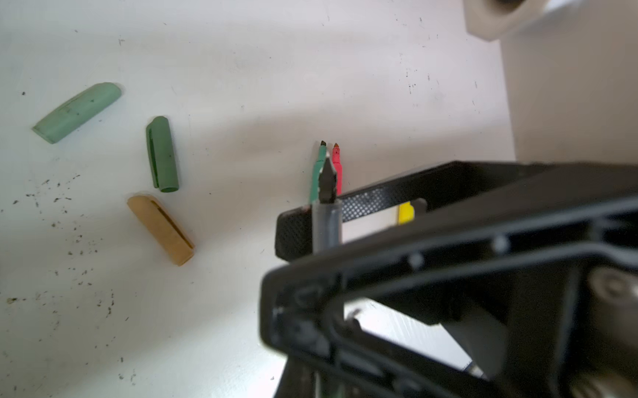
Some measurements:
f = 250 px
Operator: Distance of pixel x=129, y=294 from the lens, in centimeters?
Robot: 17.6 cm
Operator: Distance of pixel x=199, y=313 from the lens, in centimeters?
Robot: 18.8 cm
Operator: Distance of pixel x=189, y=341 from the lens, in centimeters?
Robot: 18.2 cm
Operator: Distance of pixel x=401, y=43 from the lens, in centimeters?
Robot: 36.3 cm
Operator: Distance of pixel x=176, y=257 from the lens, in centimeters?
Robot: 18.5 cm
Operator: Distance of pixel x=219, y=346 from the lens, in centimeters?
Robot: 18.7 cm
